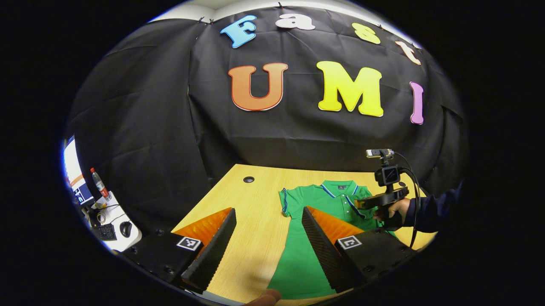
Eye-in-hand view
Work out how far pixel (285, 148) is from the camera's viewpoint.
669 mm.
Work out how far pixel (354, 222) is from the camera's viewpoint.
334 mm.
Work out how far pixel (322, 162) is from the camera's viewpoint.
659 mm.
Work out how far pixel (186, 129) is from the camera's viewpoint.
623 mm.
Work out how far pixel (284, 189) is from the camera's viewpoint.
532 mm.
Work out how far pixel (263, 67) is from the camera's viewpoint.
540 mm.
